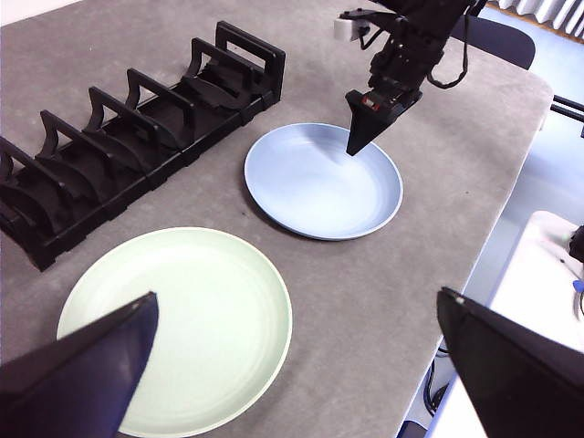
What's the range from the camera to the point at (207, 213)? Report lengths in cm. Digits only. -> 48.2
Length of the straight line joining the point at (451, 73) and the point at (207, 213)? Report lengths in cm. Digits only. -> 54.7
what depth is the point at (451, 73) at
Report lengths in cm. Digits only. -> 76.6
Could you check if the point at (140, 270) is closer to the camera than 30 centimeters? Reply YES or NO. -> NO
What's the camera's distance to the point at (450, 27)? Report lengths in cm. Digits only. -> 42.0
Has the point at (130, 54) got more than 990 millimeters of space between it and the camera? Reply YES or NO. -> NO
